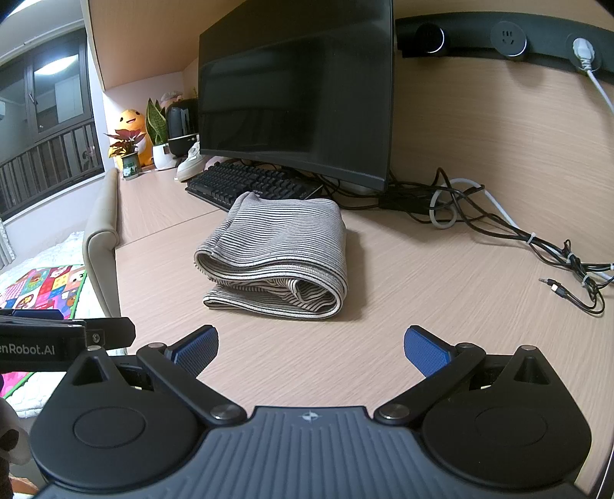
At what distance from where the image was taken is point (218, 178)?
667 millimetres

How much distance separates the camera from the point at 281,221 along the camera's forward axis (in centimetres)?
34.4

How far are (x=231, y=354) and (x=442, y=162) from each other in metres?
0.46

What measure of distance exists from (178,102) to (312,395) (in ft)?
4.12

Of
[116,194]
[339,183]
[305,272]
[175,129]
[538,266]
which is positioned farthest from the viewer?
[175,129]

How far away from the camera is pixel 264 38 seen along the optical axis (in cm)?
42.5

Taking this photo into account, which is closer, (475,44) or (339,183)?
(475,44)

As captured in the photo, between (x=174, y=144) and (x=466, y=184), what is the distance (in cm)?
113.3

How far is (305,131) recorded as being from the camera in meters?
0.42

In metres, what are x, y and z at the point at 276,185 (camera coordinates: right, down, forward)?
(-0.058, -0.146, 0.527)

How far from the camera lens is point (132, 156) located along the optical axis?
1.19 metres

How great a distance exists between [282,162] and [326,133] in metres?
0.13

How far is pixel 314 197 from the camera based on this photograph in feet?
1.62

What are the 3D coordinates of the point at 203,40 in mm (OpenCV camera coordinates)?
(-309, -660, 624)

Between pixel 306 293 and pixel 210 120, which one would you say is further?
pixel 210 120

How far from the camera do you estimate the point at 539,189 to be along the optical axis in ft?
1.08

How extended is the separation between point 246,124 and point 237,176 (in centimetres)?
12.1

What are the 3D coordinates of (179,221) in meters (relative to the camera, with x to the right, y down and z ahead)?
(-0.272, -0.087, 0.565)

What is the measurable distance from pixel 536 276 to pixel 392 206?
0.930 ft

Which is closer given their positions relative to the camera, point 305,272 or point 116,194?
point 305,272

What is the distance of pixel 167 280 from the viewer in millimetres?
372

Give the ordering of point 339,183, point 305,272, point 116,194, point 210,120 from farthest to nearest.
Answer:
point 116,194 → point 210,120 → point 339,183 → point 305,272

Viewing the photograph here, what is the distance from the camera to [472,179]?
42.4cm
